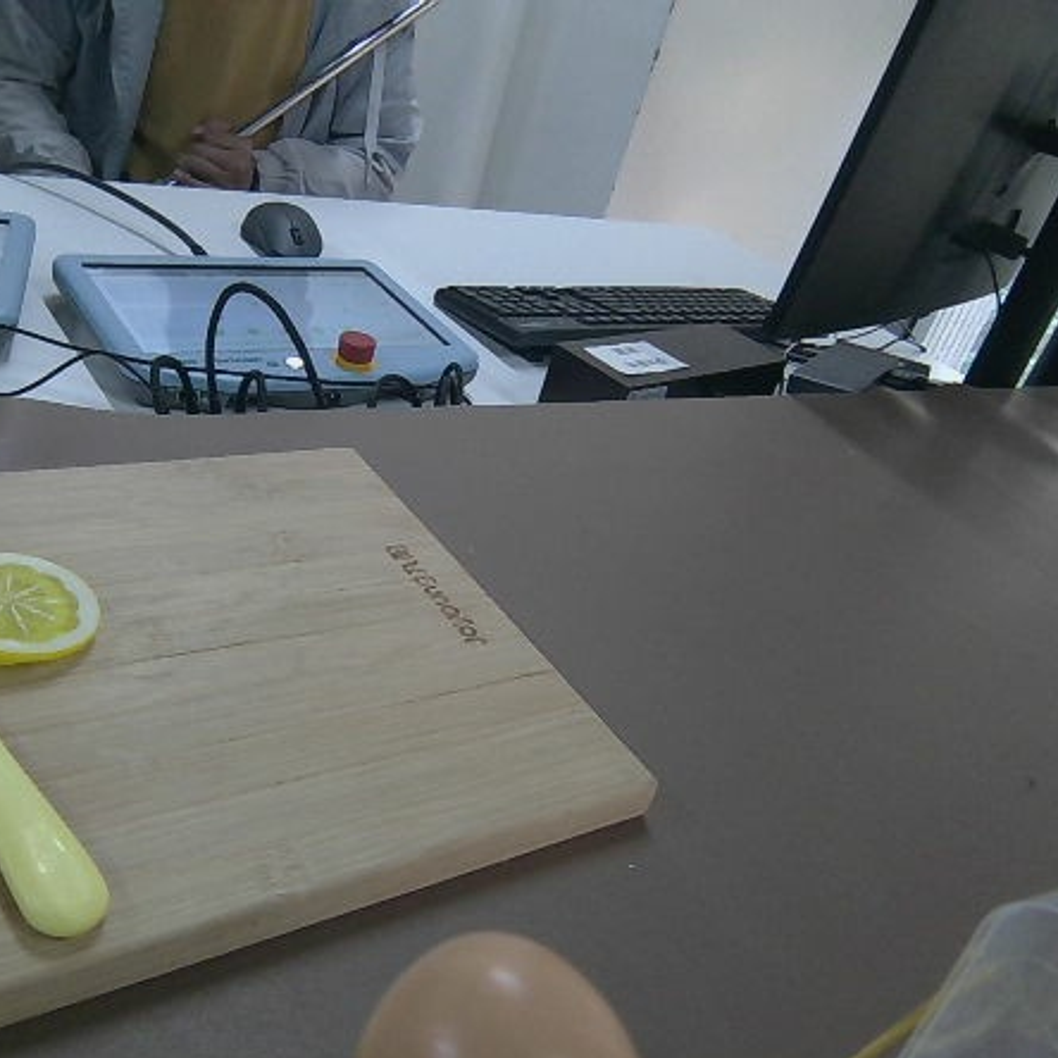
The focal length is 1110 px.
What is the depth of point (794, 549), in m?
0.606
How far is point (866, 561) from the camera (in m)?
0.612
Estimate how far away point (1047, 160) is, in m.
0.939
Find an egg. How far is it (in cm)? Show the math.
Location: (492, 1047)
Edges: (361, 1037), (627, 1037)
Span in pixels = 627 - 361 = 266 px
True span ≈ 3.8 cm
Distance = focal length * true span / span in pixels = 1110 * 3.8 / 266 = 15.9 cm
